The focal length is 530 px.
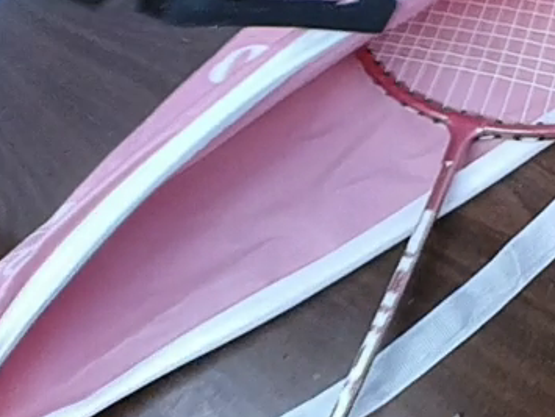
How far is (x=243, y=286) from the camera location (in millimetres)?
254

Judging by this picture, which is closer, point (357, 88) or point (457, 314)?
point (457, 314)

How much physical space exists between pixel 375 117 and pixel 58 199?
217mm

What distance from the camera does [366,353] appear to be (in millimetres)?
208

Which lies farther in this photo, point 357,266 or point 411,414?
point 357,266

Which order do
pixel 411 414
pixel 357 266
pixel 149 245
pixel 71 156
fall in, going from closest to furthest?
pixel 411 414
pixel 357 266
pixel 149 245
pixel 71 156

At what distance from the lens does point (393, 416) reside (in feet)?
0.676

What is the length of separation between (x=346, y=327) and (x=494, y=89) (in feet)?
0.440

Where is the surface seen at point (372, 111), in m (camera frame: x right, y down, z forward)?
(0.048, -0.049, 0.262)

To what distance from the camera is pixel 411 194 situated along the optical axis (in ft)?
0.775

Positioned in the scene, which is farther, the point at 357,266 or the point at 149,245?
the point at 149,245

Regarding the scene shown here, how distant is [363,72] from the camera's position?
10.63 inches

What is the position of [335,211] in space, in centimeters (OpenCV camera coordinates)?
(2.7, 0.1, 25.1)

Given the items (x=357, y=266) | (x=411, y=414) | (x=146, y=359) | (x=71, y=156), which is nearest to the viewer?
(x=411, y=414)

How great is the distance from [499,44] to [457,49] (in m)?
0.022

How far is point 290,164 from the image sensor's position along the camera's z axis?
27.2 centimetres

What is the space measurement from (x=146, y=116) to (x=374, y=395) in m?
0.222

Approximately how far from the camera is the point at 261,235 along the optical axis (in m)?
0.263

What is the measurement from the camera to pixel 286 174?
0.270 metres

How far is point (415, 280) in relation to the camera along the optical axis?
0.223 m

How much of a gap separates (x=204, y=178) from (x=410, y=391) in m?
0.157

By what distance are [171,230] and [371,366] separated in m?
0.134

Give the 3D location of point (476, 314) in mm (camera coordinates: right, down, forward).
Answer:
(82, 44, 207)
